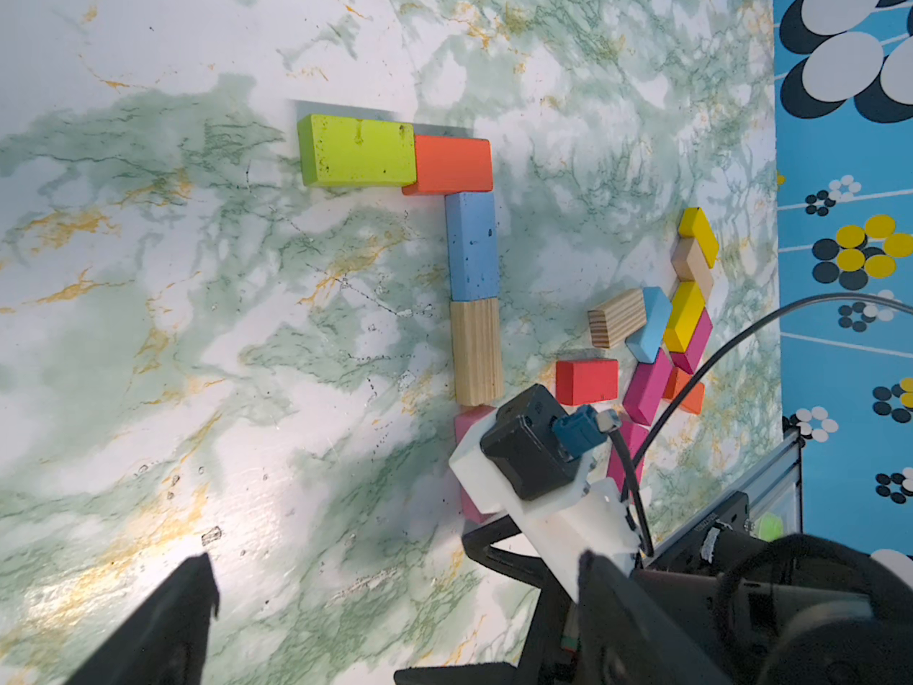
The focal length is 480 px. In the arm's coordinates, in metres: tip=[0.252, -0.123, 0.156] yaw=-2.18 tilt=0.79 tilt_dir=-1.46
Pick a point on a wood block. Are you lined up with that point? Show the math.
Wood block: at (356, 153)
Going straight down, the gripper lands at: (187, 441)
Offset right in the picture ≈ 0.074 m
Offset up in the picture ≈ 0.125 m
Picture right, in the arm's axes = (cos(yaw), sin(yaw)) = (cos(-2.18), sin(-2.18)) = (-0.572, -0.820)
Picture up, in the arm's axes = (-sin(yaw), cos(yaw)) = (0.820, -0.572)
Move = offset right × picture right + offset up × picture up = 0.074 × (-0.572, -0.820) + 0.125 × (0.820, -0.572) = (0.060, -0.132) m
Target = tip + move = (0.252, -0.123) + (0.060, -0.132) = (0.312, -0.255) m
Length of the move = √(0.060² + (-0.132)²) = 0.145 m
Lined up (within 0.02 m)? 0.145 ≥ 0.02, so no
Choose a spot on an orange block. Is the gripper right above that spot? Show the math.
Orange block: at (452, 159)
Going straight down, the gripper lands at: (187, 441)
Offset right in the picture ≈ 0.139 m
Offset up in the picture ≈ 0.133 m
Picture right, in the arm's axes = (cos(yaw), sin(yaw)) = (cos(-2.18), sin(-2.18)) = (-0.572, -0.820)
Picture up, in the arm's axes = (-sin(yaw), cos(yaw)) = (0.820, -0.572)
Move = offset right × picture right + offset up × picture up = 0.139 × (-0.572, -0.820) + 0.133 × (0.820, -0.572) = (0.030, -0.190) m
Target = tip + move = (0.252, -0.123) + (0.030, -0.190) = (0.282, -0.313) m
Length of the move = √(0.030² + (-0.190)²) = 0.192 m
Lined up (within 0.02 m)? 0.192 ≥ 0.02, so no
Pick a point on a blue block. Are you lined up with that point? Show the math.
Blue block: at (471, 225)
Going straight down, the gripper lands at: (187, 441)
Offset right in the picture ≈ 0.156 m
Offset up in the picture ≈ 0.100 m
Picture right, in the arm's axes = (cos(yaw), sin(yaw)) = (cos(-2.18), sin(-2.18)) = (-0.572, -0.820)
Picture up, in the arm's axes = (-sin(yaw), cos(yaw)) = (0.820, -0.572)
Move = offset right × picture right + offset up × picture up = 0.156 × (-0.572, -0.820) + 0.100 × (0.820, -0.572) = (-0.007, -0.185) m
Target = tip + move = (0.252, -0.123) + (-0.007, -0.185) = (0.245, -0.308) m
Length of the move = √((-0.007)² + (-0.185)²) = 0.185 m
Lined up (within 0.02 m)? 0.185 ≥ 0.02, so no
